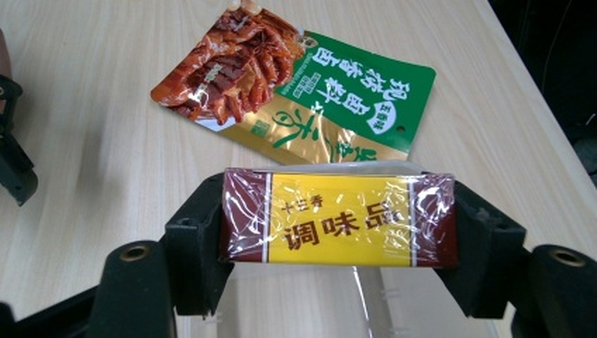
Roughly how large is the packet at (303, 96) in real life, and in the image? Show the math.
Real size ≈ 22.7 cm
Edges: (188, 55), (413, 136)
Size in the image = √((413 - 188)² + (136 - 55)²) = 239 px
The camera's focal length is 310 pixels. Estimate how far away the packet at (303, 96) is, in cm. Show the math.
Distance from the camera = focal length × real size / size in the image = 310 × 22.7 / 239 = 29.4 cm
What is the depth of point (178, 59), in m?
0.30
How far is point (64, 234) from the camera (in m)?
0.22
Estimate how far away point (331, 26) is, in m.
0.35
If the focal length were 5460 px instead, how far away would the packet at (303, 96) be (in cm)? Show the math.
Distance from the camera = focal length × real size / size in the image = 5460 × 22.7 / 239 = 518.6 cm
